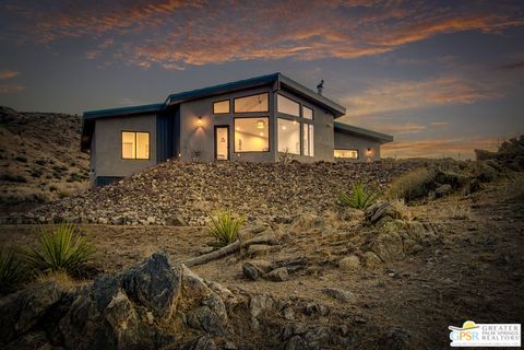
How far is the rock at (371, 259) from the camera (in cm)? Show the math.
Endpoints: (361, 259), (381, 259)
Actual span ≈ 33.7 cm
Apparent span = 381 − 361 = 20 px
Focal length ≈ 400 px
Distance = focal length × actual span ÷ apparent span = 400 × 33.7 ÷ 20 = 674.0 cm
